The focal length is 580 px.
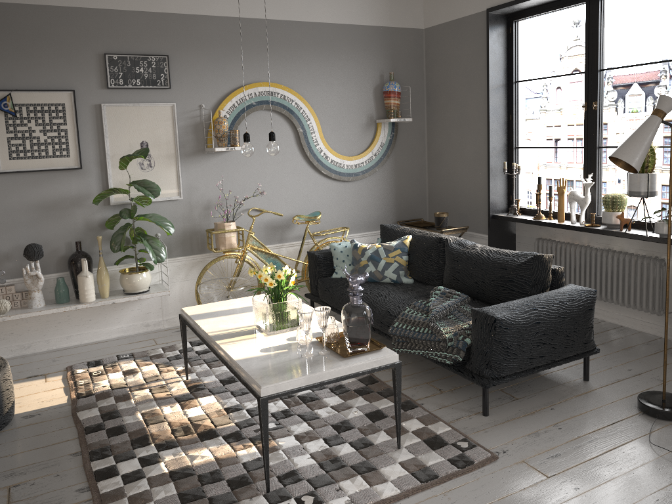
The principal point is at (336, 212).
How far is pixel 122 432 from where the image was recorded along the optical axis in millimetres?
3144

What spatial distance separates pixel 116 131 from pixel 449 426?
3.33 metres

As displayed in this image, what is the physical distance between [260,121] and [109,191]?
1451 millimetres

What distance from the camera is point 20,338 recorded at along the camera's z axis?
4.46 metres

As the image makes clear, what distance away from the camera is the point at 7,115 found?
14.0ft

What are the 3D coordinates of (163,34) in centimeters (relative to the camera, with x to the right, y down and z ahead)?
(-141, -146, 475)

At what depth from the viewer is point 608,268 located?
14.8 ft

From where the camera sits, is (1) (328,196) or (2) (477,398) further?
(1) (328,196)

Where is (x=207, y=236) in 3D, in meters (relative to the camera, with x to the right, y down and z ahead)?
(-1.10, 0.21, 4.95)

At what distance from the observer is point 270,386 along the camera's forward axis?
2.51m

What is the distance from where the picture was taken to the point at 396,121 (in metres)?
5.58

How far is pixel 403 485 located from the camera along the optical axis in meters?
2.57

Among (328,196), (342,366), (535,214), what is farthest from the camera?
(328,196)

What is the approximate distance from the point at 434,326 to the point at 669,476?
4.35 feet

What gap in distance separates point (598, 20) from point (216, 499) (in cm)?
414

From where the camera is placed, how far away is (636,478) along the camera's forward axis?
258cm

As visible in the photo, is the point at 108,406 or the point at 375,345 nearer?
the point at 375,345

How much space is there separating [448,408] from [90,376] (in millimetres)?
2390

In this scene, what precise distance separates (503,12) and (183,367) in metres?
3.94

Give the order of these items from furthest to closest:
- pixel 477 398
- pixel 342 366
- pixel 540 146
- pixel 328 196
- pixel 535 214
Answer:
1. pixel 540 146
2. pixel 328 196
3. pixel 535 214
4. pixel 477 398
5. pixel 342 366

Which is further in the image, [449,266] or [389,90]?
[389,90]

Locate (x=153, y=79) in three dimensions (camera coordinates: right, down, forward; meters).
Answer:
(-1.49, -1.08, 4.72)

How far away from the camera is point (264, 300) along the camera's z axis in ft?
10.9
